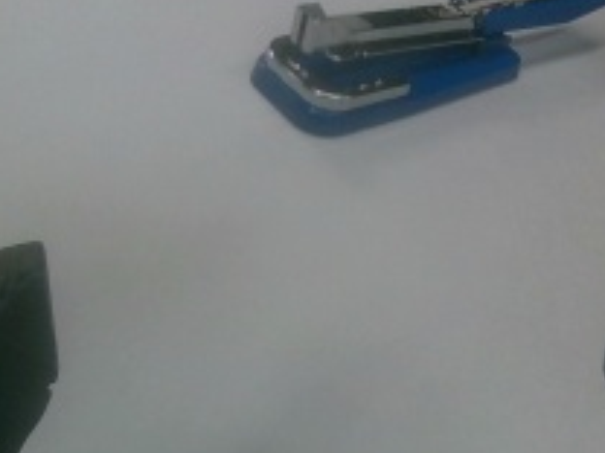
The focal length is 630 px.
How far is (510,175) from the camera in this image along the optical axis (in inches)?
10.32

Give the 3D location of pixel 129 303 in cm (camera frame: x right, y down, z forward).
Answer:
(-5.1, 2.3, 18.3)

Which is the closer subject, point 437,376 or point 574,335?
point 437,376

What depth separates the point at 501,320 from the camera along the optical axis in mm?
204

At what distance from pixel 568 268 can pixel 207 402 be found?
0.452 ft

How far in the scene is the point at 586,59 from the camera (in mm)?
353

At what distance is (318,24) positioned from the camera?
24.7 cm

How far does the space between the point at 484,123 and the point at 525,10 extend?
0.230 feet

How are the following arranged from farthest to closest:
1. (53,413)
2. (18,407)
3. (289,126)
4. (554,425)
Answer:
1. (289,126)
2. (554,425)
3. (53,413)
4. (18,407)

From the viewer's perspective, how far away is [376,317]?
0.644ft

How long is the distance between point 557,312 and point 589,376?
24 mm

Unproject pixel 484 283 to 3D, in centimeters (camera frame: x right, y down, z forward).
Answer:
(6.0, 1.9, 21.5)

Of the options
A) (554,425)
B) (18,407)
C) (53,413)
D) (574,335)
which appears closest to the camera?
(18,407)

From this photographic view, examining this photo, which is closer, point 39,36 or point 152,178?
point 152,178

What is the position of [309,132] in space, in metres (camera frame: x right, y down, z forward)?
(0.003, -0.038, 0.258)

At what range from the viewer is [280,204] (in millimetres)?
226

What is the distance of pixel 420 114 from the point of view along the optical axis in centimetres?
28.4

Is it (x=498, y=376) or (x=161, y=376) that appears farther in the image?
(x=498, y=376)

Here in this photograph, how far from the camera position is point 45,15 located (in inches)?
11.50

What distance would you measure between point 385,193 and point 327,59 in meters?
0.062

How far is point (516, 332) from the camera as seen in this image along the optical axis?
0.662 ft

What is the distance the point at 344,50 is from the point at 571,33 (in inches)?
7.21

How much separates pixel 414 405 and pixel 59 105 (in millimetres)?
174
